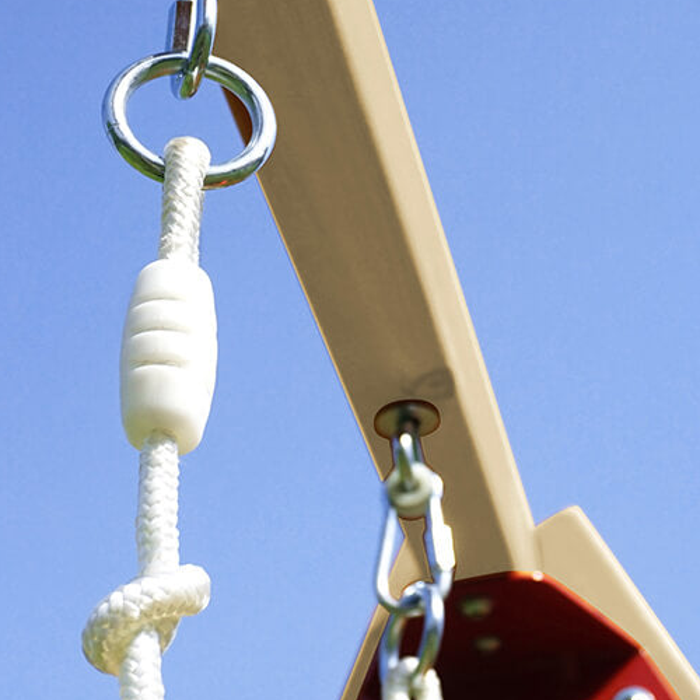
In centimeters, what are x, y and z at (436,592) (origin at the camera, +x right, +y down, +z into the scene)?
(3, 9, 52)

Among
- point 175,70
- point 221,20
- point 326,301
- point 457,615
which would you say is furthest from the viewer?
point 457,615

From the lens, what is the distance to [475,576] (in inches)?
38.1

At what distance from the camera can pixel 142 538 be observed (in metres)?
0.39

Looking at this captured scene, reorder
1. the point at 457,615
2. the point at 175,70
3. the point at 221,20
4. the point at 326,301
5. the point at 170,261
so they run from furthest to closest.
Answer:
the point at 457,615
the point at 326,301
the point at 221,20
the point at 175,70
the point at 170,261

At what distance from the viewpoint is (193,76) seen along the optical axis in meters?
0.51

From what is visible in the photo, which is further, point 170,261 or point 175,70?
point 175,70

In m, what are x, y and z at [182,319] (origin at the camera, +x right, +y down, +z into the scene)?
(-0.05, -0.01, 0.41)

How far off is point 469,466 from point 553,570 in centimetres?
15

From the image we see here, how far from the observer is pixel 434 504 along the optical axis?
0.66 metres

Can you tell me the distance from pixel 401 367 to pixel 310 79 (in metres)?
0.21

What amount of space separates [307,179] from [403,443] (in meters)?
0.16

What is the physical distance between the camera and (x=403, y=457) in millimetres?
674

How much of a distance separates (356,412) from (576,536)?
0.75 feet

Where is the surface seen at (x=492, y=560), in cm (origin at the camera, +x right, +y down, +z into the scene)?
(10, 15, 96)

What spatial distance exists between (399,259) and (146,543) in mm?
421

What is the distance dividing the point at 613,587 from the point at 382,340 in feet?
1.01

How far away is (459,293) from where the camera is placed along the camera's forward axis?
0.85 m

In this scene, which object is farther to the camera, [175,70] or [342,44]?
[342,44]

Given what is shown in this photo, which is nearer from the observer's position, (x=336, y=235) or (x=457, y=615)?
(x=336, y=235)

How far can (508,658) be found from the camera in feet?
3.24

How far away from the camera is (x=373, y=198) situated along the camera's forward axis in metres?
0.76

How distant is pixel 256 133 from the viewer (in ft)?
1.68
